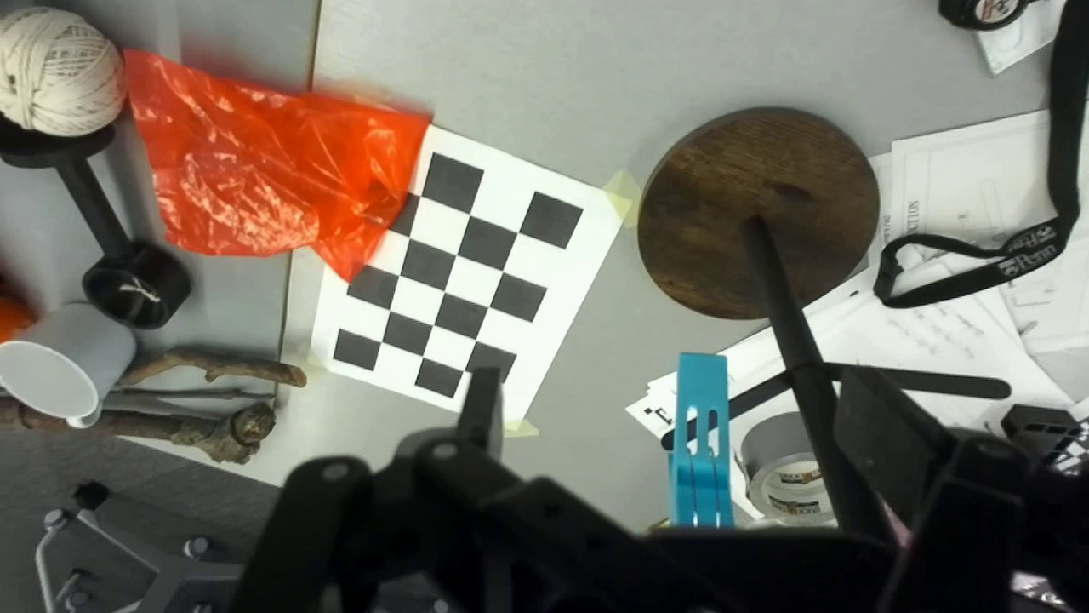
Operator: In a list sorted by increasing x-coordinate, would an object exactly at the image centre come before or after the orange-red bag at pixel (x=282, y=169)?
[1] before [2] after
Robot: [2]
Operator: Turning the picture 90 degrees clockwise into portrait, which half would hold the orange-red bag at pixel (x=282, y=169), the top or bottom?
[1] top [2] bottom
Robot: [1]
